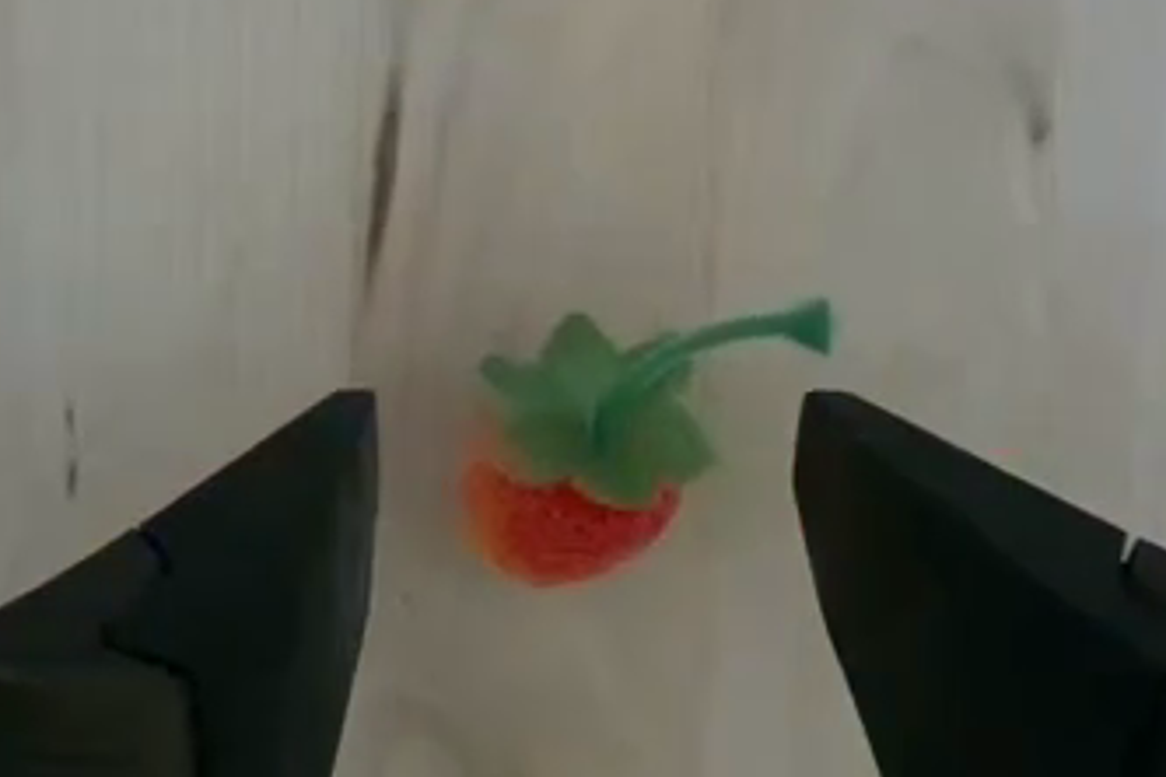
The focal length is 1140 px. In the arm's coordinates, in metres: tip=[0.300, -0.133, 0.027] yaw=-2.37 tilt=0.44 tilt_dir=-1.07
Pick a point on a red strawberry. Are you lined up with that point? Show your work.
Red strawberry: pixel (575, 477)
Going straight down, the gripper lands at: (507, 423)
Offset right in the picture ≈ 0.008 m
Offset up in the picture ≈ -0.006 m
Picture right, in the arm's axes = (cos(yaw), sin(yaw)) = (cos(-2.37), sin(-2.37)) = (-0.717, -0.697)
Picture up, in the arm's axes = (-sin(yaw), cos(yaw)) = (0.697, -0.717)
Move = offset right × picture right + offset up × picture up = 0.008 × (-0.717, -0.697) + (-0.006) × (0.697, -0.717) = (-0.010, -0.001) m
Target = tip + move = (0.300, -0.133) + (-0.010, -0.001) = (0.290, -0.134) m
Length of the move = √((-0.010)² + (-0.001)²) = 0.010 m
Lined up (within 0.02 m)? 0.010 < 0.02, so yes
